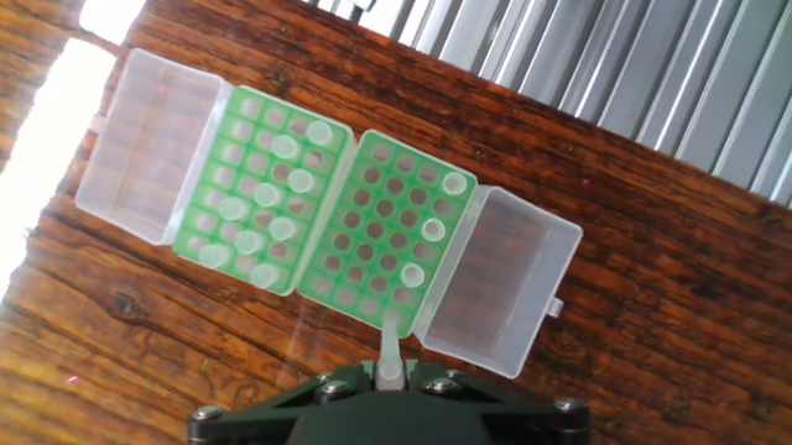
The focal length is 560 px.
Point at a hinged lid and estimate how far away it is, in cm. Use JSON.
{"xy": [488, 303], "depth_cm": 50.4}
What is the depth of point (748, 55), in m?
0.511
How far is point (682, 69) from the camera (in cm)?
51.2
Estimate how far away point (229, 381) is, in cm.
51.2
